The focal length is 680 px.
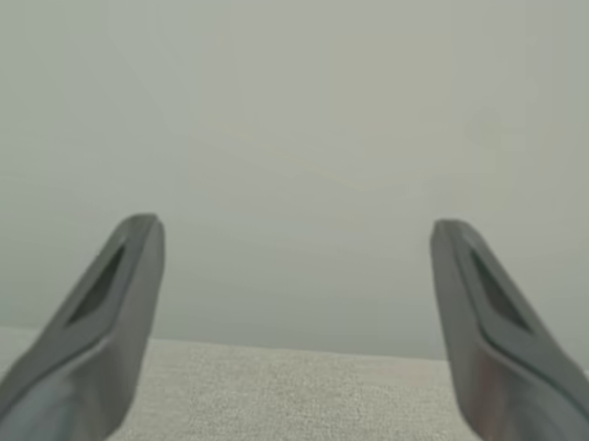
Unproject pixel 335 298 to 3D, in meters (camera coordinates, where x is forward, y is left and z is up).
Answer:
(0.677, -0.039, -0.077)

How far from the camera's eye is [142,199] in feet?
2.18

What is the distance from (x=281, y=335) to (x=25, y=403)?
0.63 metres

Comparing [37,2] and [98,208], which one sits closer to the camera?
[37,2]

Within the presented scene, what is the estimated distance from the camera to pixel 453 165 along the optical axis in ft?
1.99

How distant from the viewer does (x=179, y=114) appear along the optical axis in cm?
62.5

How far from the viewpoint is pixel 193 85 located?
613mm

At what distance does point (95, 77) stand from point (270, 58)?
6.70 inches

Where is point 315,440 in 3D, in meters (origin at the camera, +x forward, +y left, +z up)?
(0.387, -0.011, -0.123)

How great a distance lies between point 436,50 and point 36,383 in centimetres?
53.9

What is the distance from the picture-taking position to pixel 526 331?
8.6 centimetres

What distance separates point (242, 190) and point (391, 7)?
218 mm

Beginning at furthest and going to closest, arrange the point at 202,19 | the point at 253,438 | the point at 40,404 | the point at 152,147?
1. the point at 152,147
2. the point at 202,19
3. the point at 253,438
4. the point at 40,404

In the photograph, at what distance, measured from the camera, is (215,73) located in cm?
60.5

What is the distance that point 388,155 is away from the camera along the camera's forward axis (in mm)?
612

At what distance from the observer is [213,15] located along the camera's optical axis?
58.3 centimetres

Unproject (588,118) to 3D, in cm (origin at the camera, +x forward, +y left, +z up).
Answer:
(57.4, -24.9, 8.7)

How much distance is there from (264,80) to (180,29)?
0.09 meters

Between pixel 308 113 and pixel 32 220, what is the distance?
1.040 feet

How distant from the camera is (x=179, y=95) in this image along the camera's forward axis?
2.026ft

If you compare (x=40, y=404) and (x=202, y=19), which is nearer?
(x=40, y=404)

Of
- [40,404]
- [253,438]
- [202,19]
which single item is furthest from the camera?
[202,19]

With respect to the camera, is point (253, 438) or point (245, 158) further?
point (245, 158)
